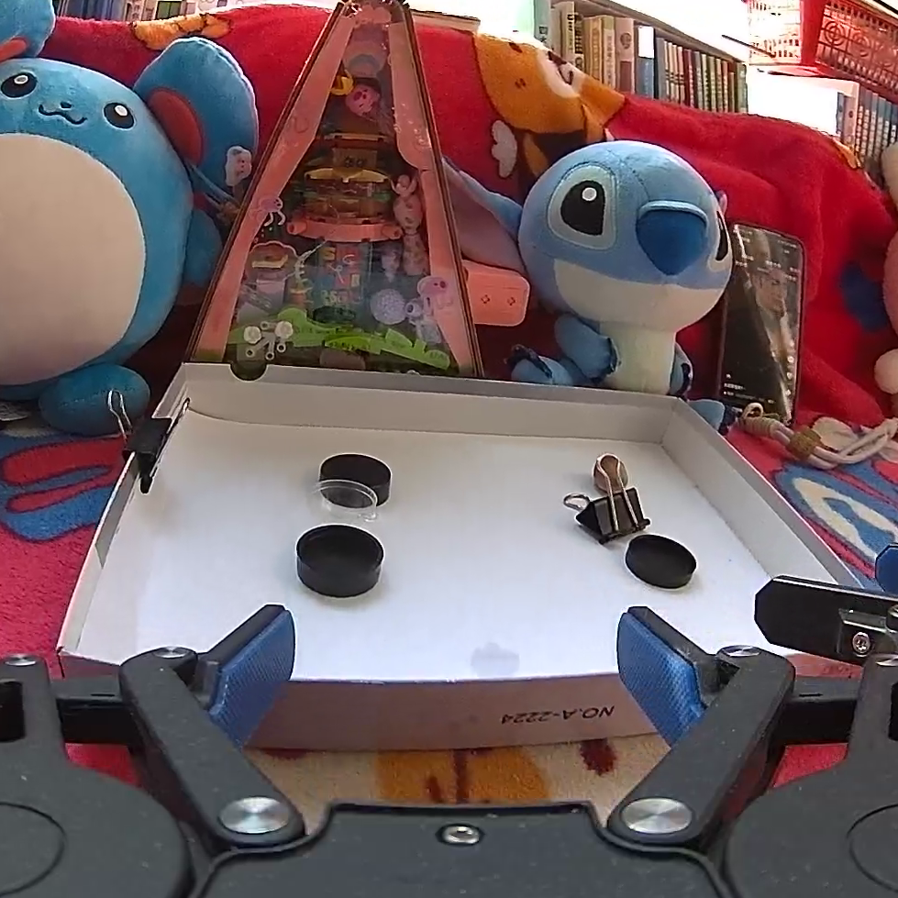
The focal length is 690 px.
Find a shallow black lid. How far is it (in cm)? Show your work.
Pixel: (659, 559)
Edges: (626, 548), (694, 575)
Span in pixels = sqrt((694 - 626)^2 + (575 - 548)^2) = 73 px
Real span: about 3.5 cm
Depth = focal length * real span / span in pixels = 690 * 3.5 / 73 = 33.1 cm
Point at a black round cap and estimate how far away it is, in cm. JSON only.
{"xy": [338, 559], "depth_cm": 26.2}
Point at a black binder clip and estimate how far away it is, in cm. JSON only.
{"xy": [612, 511], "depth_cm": 32.6}
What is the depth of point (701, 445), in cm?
39.1
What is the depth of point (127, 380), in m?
0.337
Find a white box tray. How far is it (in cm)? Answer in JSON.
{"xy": [703, 433], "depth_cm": 39.1}
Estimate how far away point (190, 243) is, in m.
0.348
